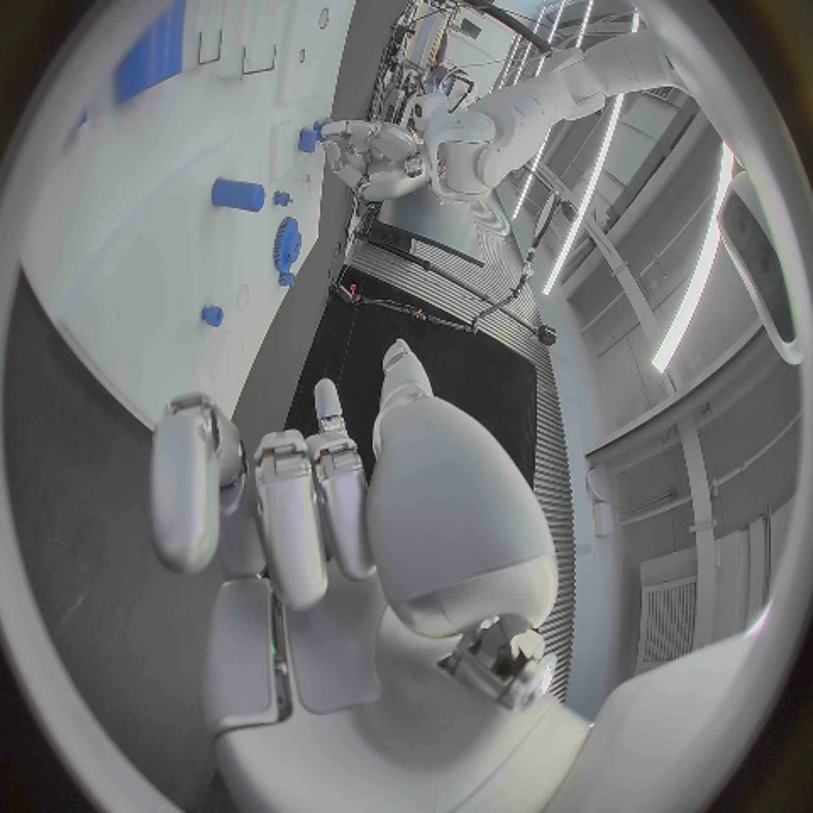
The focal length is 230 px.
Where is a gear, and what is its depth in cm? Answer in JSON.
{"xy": [283, 246], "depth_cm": 24.3}
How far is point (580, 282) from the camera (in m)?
2.485
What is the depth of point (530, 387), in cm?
127.2
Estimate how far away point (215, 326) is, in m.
0.141
